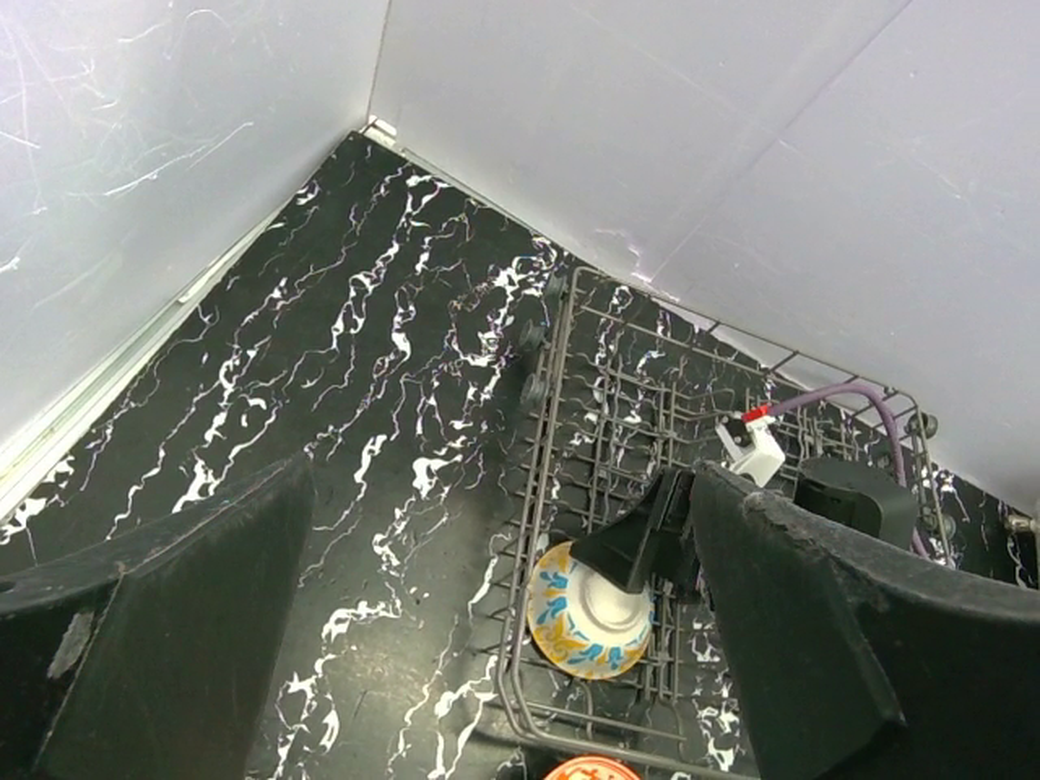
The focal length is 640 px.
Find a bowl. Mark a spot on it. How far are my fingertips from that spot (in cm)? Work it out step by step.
Where the fingertips would meet: at (500, 475), depth ≈ 14.9 cm
Bowl: at (590, 626), depth ≈ 51.2 cm
Forward = object depth - fingertip depth = 51.2 - 14.9 = 36.3 cm
Right of the fingertips ≈ 6.8 cm
Down from the fingertips ≈ 16.8 cm
Distance = √(forward² + right² + down²) = √(36.3² + 6.8² + 16.8²) = 40.6 cm
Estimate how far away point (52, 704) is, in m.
0.065
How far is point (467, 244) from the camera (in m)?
0.729
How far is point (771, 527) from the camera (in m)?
0.103
